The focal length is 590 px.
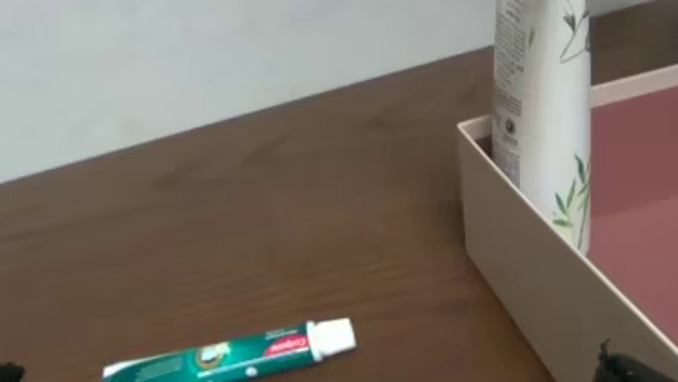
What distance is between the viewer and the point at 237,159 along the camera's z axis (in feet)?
1.75

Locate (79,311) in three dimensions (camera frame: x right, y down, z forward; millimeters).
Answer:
(-177, 82, 389)

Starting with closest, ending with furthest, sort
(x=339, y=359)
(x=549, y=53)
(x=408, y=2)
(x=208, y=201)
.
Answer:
(x=549, y=53), (x=339, y=359), (x=208, y=201), (x=408, y=2)

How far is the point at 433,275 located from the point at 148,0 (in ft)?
1.20

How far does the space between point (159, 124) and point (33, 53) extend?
0.14 meters

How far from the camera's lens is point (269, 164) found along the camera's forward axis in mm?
515

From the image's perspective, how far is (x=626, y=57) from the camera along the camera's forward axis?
0.58 metres

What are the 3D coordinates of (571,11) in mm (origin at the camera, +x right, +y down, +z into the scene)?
(90, -70, 235)

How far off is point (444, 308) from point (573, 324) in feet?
0.33

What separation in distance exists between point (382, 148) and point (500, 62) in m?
0.23

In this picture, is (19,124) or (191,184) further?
(19,124)

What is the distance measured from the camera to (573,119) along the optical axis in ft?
0.87

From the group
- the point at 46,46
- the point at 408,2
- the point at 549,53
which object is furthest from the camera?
the point at 408,2

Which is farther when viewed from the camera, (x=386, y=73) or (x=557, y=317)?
(x=386, y=73)

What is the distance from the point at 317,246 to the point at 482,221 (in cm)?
12.5

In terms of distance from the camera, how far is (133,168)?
0.56m

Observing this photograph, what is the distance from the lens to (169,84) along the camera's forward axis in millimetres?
578

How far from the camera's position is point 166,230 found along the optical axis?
1.494ft

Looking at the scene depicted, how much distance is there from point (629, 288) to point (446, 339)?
0.340 feet

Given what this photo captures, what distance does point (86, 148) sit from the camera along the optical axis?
586 mm

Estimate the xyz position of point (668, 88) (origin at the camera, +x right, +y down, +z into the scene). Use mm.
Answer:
(186, -58, 346)

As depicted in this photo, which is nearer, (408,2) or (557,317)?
(557,317)

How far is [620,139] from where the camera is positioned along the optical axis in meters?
0.35
